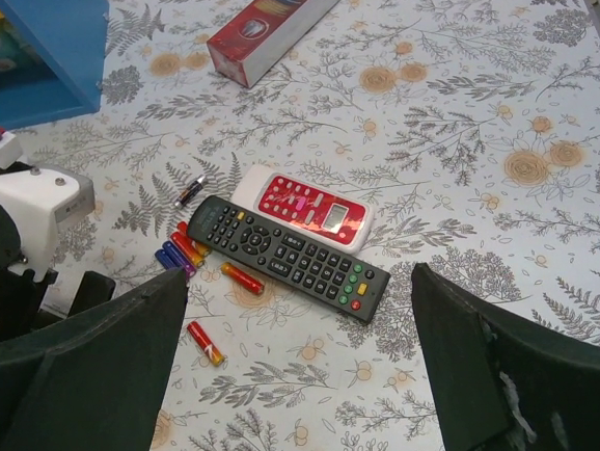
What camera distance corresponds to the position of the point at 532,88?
0.42 meters

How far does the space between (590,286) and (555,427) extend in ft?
1.09

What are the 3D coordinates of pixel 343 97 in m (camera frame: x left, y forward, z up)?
(-0.047, 0.448, 0.141)

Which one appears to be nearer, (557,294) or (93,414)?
(93,414)

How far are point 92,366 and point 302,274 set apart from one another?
0.27 metres

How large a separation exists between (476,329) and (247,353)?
0.28 meters

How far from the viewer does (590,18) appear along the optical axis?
0.45m

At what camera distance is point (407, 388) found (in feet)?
1.04

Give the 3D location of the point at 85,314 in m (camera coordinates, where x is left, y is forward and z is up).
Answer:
(0.052, 0.099, -0.022)

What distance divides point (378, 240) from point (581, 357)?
0.30m

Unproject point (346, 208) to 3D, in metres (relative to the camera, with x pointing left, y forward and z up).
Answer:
(-0.042, 0.372, 0.016)

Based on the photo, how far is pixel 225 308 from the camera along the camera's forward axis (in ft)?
1.19

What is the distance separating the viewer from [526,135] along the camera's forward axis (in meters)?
0.40

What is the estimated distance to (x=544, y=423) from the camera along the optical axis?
68 mm

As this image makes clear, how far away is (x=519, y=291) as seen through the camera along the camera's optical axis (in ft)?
1.11

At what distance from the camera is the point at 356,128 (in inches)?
16.86

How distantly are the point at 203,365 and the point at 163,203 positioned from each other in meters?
0.17

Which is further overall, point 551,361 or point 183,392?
point 183,392

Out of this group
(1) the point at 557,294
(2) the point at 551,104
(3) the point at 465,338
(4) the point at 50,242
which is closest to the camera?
(3) the point at 465,338

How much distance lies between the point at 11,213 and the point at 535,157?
16.94 inches

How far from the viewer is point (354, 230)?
0.36 metres

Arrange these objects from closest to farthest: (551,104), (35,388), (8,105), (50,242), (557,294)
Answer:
(35,388) → (50,242) → (557,294) → (551,104) → (8,105)

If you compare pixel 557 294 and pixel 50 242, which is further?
pixel 557 294
